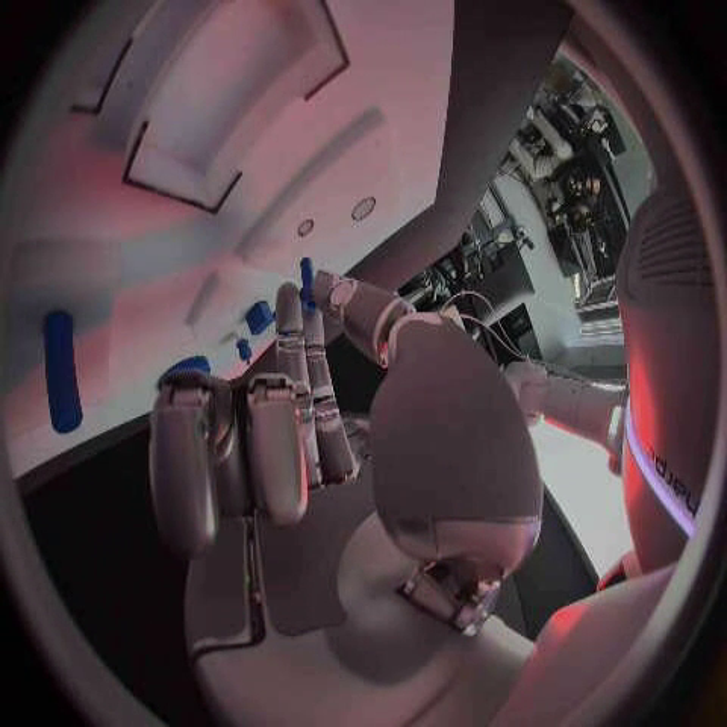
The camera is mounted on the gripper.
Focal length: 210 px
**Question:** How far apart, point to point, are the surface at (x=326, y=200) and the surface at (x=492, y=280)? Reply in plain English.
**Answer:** About 56.9 inches.

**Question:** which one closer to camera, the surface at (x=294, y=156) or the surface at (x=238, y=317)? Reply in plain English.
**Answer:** The surface at (x=294, y=156) is nearer the lens.

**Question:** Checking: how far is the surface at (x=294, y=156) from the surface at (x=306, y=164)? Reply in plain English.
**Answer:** Roughly 0.4 inches in a straight line.

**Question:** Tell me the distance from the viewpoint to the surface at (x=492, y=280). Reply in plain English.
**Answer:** 45.7 inches or so.

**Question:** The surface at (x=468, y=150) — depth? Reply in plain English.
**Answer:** It's roughly 5.7 inches from the lens.

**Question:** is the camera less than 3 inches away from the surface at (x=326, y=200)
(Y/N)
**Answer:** N.

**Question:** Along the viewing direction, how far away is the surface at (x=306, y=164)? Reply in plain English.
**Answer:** Somewhere near 3.3 inches.

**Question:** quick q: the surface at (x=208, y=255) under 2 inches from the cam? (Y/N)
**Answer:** N.

